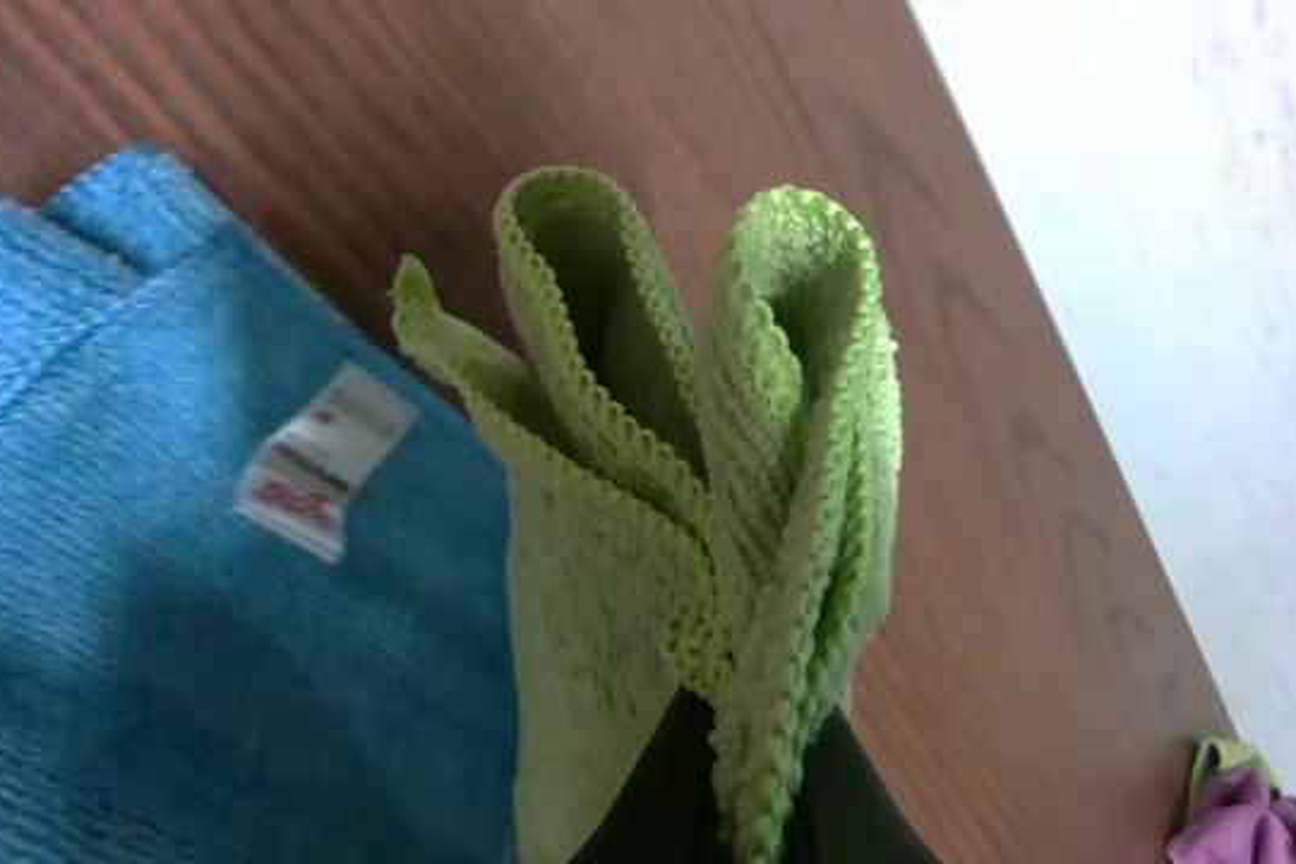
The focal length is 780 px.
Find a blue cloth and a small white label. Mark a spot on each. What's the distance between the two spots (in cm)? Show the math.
Blue cloth: pixel (238, 699), depth: about 14.2 cm
Small white label: pixel (313, 464), depth: about 15.0 cm
Gap in the image plane: about 4.4 cm
Depth gap = 15.0 - 14.2 = 0.8 cm
Total distance = sqrt(gap in the image plane^2 + depth gap^2) = sqrt(4.4^2 + 0.8^2) = 4.5 cm
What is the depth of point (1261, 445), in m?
0.564
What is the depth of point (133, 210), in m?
0.133
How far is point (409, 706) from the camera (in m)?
0.165
